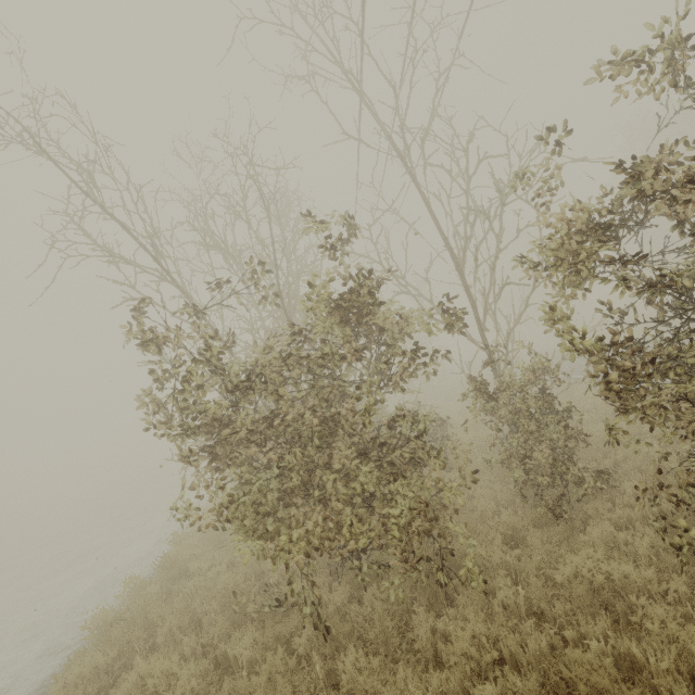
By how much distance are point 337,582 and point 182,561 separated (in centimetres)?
437

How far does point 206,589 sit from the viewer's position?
7578mm

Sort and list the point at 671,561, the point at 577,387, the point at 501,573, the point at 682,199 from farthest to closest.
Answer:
the point at 577,387
the point at 501,573
the point at 671,561
the point at 682,199

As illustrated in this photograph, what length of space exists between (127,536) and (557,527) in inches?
705

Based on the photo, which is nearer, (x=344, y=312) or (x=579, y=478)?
(x=344, y=312)

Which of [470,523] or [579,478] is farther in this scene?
[470,523]

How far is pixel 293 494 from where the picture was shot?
523 centimetres

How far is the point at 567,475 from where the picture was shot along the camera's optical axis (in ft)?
18.2

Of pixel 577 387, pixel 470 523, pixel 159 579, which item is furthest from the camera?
pixel 577 387

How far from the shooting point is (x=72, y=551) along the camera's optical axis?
54.3ft

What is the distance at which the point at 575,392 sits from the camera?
13.0 metres

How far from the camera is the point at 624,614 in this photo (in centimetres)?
415

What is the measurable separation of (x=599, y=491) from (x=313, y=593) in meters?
5.44

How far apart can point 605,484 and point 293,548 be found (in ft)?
19.1

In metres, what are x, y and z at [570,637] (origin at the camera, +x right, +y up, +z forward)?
(2.55, -3.31, 3.96)

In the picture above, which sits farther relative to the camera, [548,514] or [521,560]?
[548,514]

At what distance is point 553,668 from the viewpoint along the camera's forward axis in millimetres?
3527

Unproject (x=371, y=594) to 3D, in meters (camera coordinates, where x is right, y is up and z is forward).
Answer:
(0.38, -3.85, 5.41)

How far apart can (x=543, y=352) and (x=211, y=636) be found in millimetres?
28627

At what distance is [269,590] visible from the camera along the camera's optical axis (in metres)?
6.72

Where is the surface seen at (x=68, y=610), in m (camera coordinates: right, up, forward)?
(-7.97, -7.54, 9.95)
